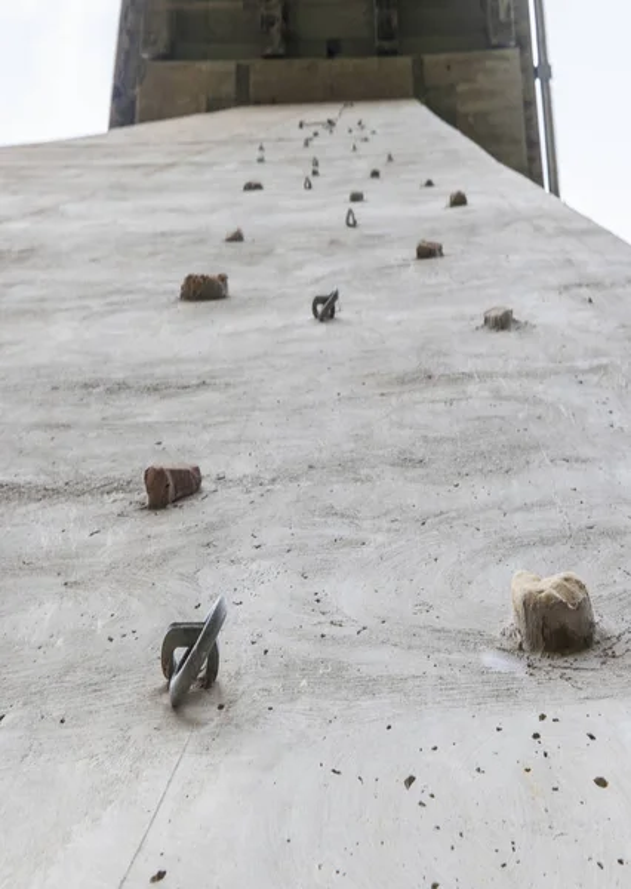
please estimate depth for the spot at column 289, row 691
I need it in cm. 102.5 centimetres
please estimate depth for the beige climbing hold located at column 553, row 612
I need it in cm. 103.8 centimetres
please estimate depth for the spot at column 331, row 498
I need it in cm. 130.8 centimetres
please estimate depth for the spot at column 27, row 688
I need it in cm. 104.4 centimetres
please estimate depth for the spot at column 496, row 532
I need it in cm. 122.6 centimetres
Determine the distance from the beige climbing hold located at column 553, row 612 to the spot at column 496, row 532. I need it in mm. 195 millimetres
